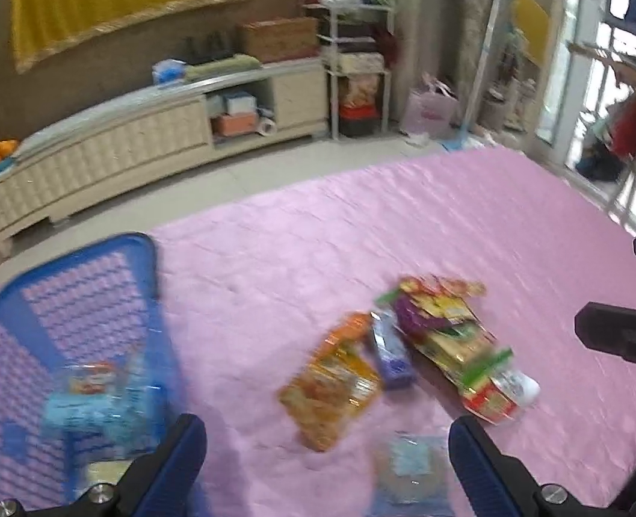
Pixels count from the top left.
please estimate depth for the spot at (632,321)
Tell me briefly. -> Close to 8.8 cm.
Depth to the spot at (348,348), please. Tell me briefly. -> Looks like 30.8 cm.
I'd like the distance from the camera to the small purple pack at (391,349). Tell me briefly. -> Somewhere near 30.2 cm.
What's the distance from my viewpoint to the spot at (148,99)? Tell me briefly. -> It's 127.6 cm away.
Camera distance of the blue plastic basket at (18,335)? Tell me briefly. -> About 24.8 cm from the camera.
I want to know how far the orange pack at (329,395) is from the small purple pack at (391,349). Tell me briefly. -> About 6.8 cm apart.
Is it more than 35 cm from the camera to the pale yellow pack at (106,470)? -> no
